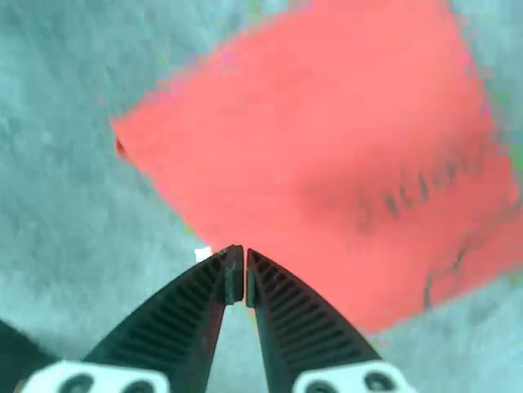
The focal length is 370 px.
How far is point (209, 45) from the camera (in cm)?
16.7
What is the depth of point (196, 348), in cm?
8.5
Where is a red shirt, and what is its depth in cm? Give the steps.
Location: (327, 156)
Opposite edges: (196, 234), (485, 100)
Span in pixels = √((485 − 196)² + (234 − 100)²) = 319 px
Real span ≈ 16.4 cm
Distance from the camera = focal length × real span ÷ span in pixels = 370 × 16.4 ÷ 319 = 19.0 cm
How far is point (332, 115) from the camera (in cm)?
18.2
